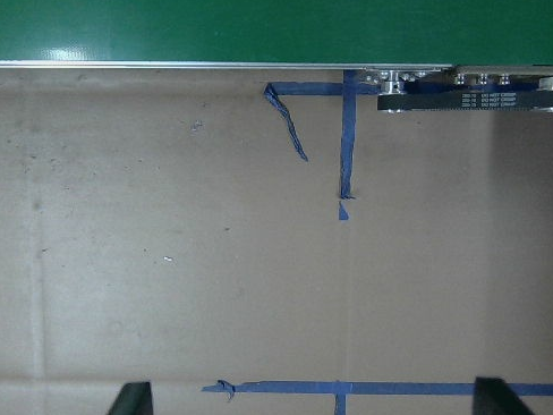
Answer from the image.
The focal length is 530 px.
The point at column 210, row 41 is how far from the camera?
A) 0.547 metres B) 0.334 metres
-> B
The point at column 538, row 164 is how far from the camera?
A) 0.413 metres B) 0.583 metres
-> A
The point at column 335, row 172 is how far from the camera?
A) 0.127 metres B) 0.414 metres C) 0.070 metres D) 0.229 metres
-> B
